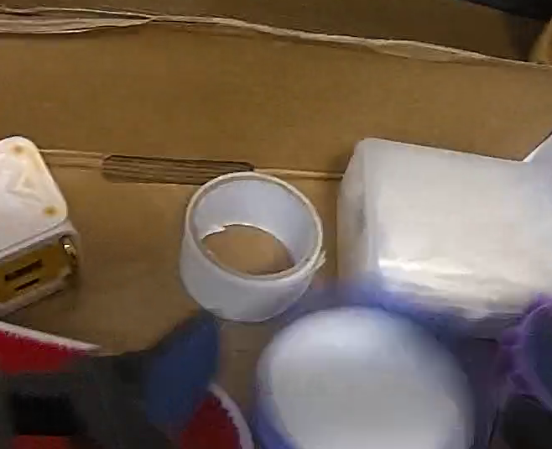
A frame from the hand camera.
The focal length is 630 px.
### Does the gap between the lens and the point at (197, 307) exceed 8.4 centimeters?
yes

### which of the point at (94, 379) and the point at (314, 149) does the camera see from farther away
the point at (314, 149)

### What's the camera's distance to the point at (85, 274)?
approx. 20.2 centimeters

